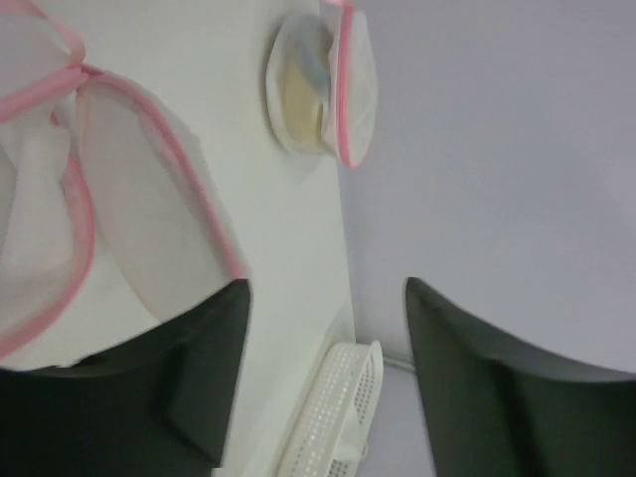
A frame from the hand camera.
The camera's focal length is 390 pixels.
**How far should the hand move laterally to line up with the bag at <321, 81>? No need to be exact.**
Left by 5 mm.

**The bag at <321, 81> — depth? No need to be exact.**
Approximately 377 mm.

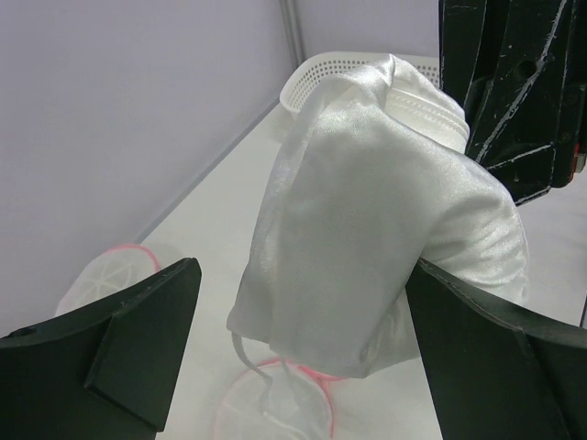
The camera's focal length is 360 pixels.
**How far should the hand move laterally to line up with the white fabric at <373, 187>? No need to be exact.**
Right by 25 mm.

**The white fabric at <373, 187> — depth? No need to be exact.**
Approximately 122 mm.

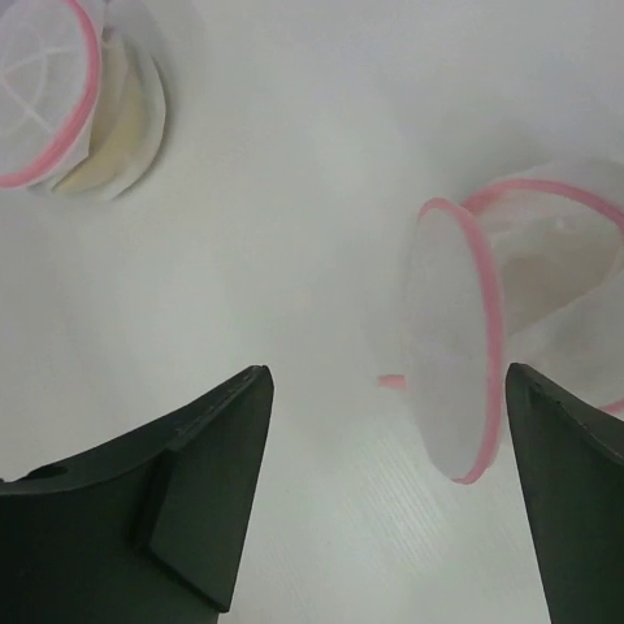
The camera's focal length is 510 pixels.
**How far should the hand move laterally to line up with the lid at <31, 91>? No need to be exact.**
Left by 265 mm.

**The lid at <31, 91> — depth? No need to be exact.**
Approximately 372 mm.

